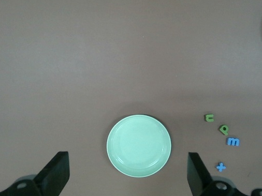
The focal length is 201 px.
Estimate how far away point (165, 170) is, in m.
0.652
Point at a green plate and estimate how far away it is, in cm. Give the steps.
Pixel: (139, 145)
Edges: (106, 146), (171, 146)
Size in the image = 171 - 106 = 65 px
Physical size: about 20.2 cm
Distance = focal length * physical size / size in the image = 201 * 20.2 / 65 = 62.5 cm
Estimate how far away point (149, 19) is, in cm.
62.1
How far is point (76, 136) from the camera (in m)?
0.639
